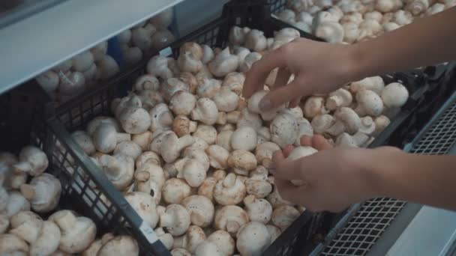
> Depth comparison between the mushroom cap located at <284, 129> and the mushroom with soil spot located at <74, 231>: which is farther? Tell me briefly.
The mushroom cap is deeper.
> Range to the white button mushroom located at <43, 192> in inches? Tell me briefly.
About 29.6 in.
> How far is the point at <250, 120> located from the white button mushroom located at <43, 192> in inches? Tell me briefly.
11.1 in
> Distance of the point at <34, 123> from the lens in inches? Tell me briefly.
It's 31.1 in away.
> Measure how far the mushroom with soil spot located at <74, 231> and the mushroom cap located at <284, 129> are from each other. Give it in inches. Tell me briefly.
Roughly 11.3 in.
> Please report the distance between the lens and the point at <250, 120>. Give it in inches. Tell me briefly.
35.0 in or so.
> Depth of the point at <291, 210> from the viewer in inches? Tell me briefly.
About 32.2 in from the camera.
